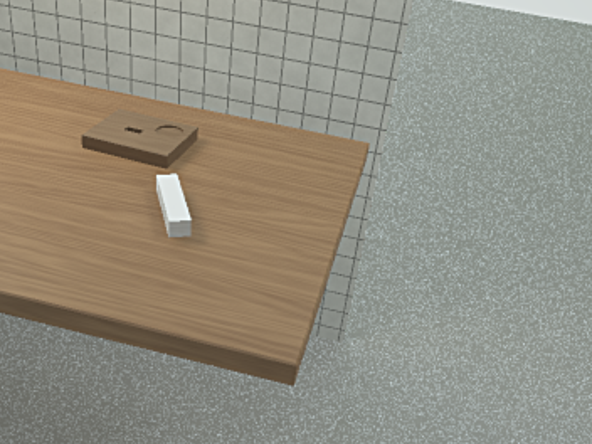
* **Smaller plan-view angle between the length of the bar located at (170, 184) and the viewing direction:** 21°
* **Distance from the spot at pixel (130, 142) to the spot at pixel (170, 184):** 5 inches
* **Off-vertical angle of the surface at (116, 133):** 90°
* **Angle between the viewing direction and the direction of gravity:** 58°
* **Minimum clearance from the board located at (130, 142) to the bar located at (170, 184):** 2 inches
